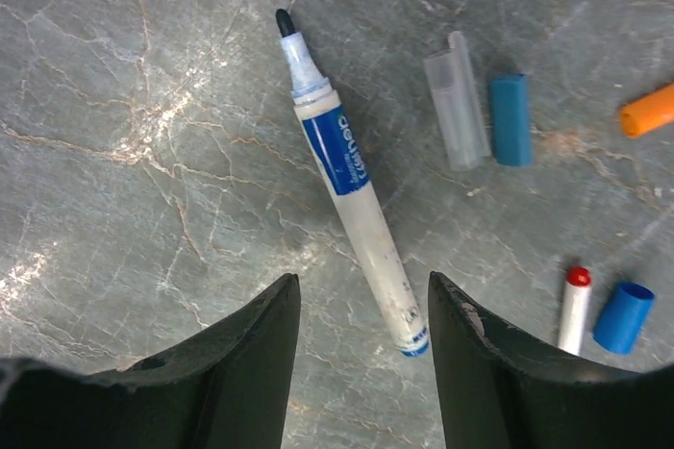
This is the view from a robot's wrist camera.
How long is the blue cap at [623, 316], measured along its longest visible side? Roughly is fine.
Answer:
3 cm or so.
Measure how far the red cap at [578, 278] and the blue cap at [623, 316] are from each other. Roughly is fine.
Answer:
About 3 cm.
